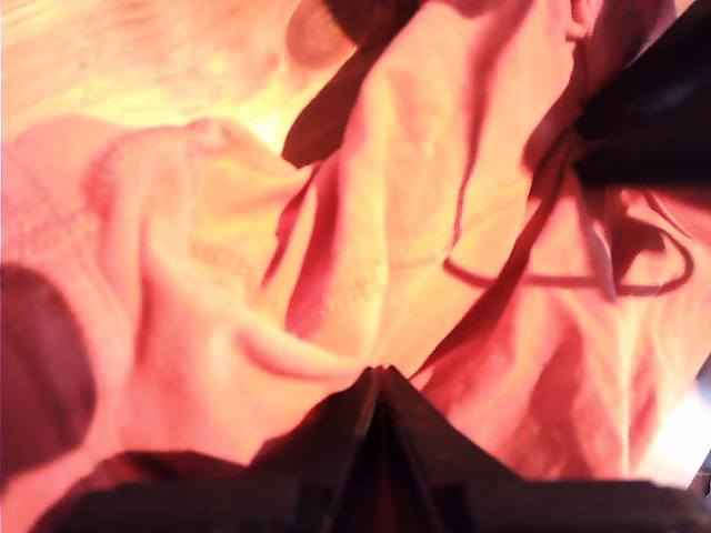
How much distance separates the camera from the coral-red cloth near (367, 221)?
[A] 6.0 centimeters [B] 25.7 centimeters [C] 12.4 centimeters [D] 53.3 centimeters
C
How far does the camera sit from the spot at pixel (357, 371)?
[A] 20.4 centimeters [B] 34.8 centimeters [C] 11.9 centimeters
C
Camera distance of the spot at pixel (40, 385)?
[A] 9.5 centimeters [B] 2.6 centimeters [C] 5.0 centimeters
A
What's the spatial distance between the coral-red cloth near (367, 221) and the spot at pixel (369, 442)?
[A] 2.5 centimeters [B] 5.2 centimeters
B
How far is the spot at pixel (168, 401) from me, looking through this camera?
[A] 10.0 centimeters [B] 19.7 centimeters
A
Given the spot at pixel (442, 183) and the spot at pixel (369, 442), return the one closer to the camera.
[A] the spot at pixel (369, 442) [B] the spot at pixel (442, 183)
A
